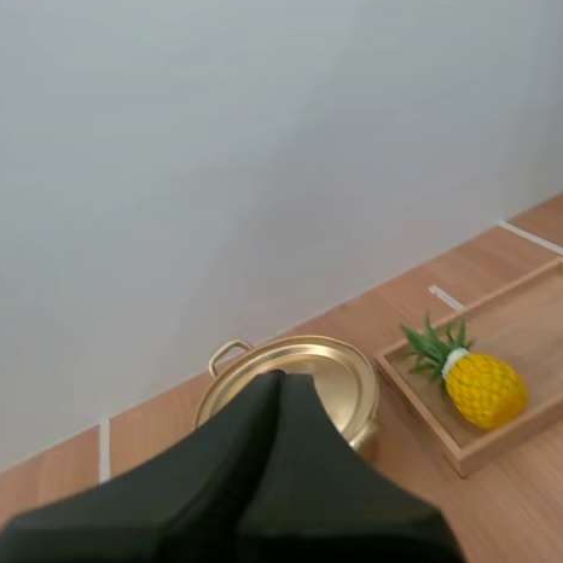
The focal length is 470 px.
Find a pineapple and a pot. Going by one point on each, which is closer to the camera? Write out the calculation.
Pineapple: pixel (487, 392), depth ~ 38.3 cm
Pot: pixel (342, 371), depth ~ 44.1 cm
Comparison: 38.3 < 44.1
Answer: pineapple
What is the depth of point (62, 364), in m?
0.536
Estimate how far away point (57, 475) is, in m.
0.536
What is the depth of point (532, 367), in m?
0.457
